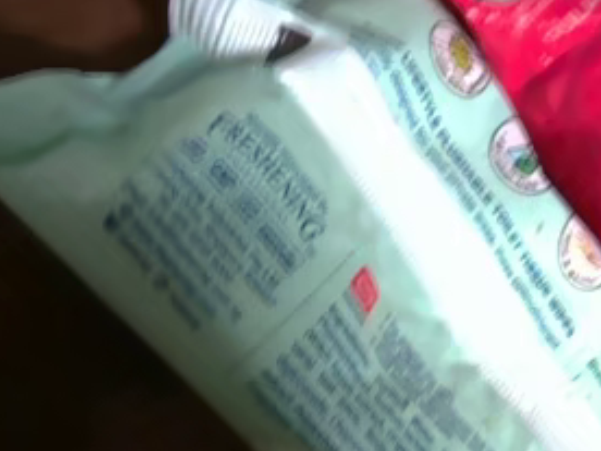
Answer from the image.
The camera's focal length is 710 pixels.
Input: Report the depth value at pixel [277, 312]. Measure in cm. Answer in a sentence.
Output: From the viewpoint of this photo, pixel [277, 312] is 9.4 cm away.
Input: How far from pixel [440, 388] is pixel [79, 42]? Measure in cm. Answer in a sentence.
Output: Measured point to point, pixel [79, 42] and pixel [440, 388] are 7.8 cm apart.
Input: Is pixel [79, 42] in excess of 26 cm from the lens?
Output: no
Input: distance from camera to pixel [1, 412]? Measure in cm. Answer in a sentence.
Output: Looking through the camera, pixel [1, 412] is about 10.0 cm away.
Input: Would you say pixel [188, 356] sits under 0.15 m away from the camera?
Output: yes
